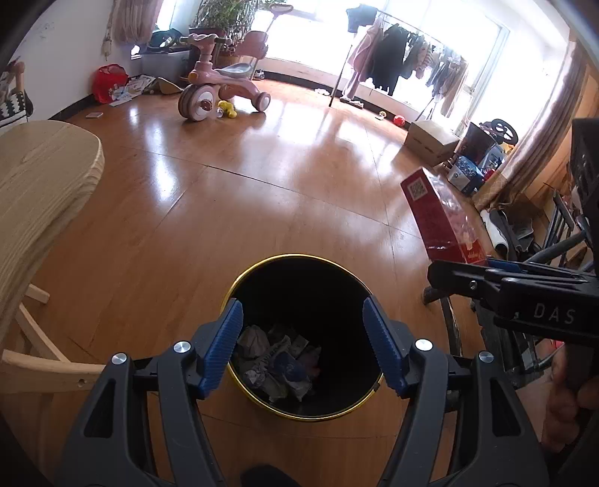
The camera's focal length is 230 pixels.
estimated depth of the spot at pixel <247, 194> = 820 mm
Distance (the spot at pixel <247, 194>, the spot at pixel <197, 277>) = 382 mm
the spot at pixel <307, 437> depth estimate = 369 mm
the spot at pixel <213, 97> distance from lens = 1093 mm
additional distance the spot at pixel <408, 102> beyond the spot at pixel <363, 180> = 1141 mm
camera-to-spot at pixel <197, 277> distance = 556 mm
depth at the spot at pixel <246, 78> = 1194 mm
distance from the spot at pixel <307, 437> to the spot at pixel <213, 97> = 1564 mm
